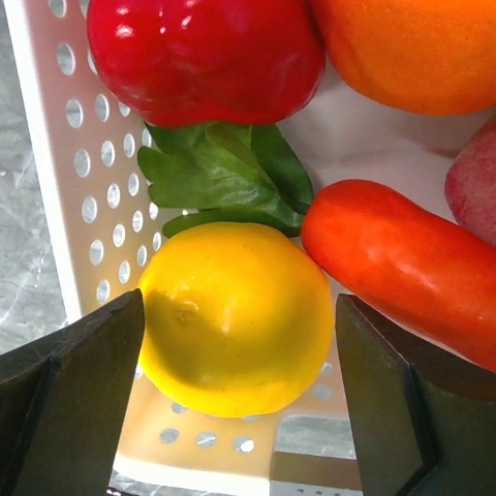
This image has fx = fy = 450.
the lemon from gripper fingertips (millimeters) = 7
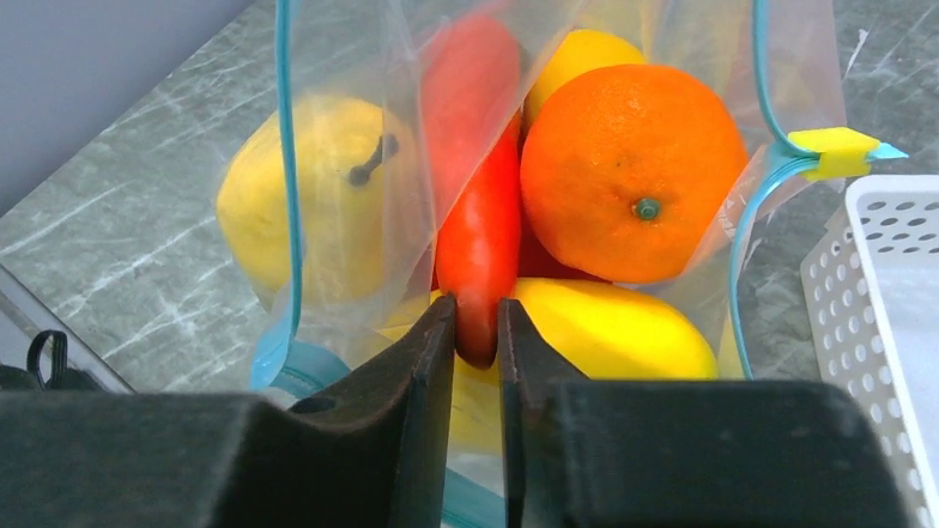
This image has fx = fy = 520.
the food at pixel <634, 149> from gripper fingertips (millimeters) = 64
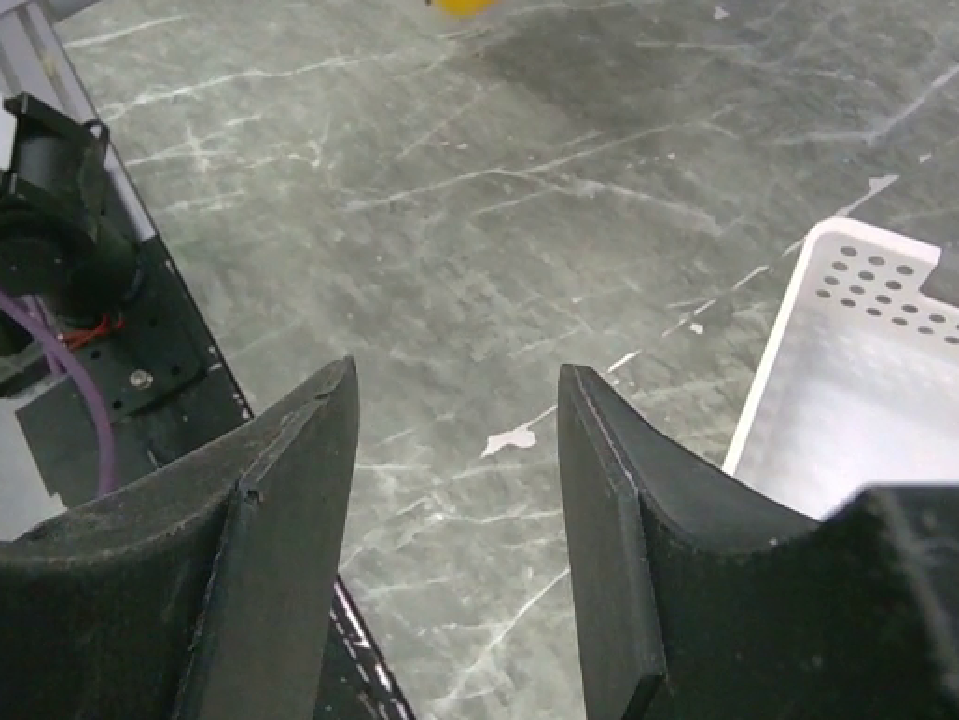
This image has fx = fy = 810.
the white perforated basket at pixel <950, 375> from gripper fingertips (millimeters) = 421
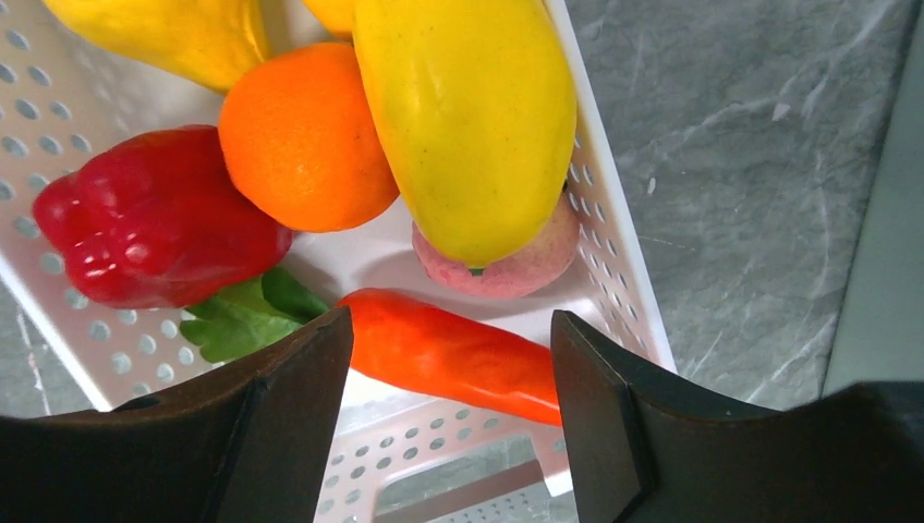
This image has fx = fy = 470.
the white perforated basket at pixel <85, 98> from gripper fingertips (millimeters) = 206
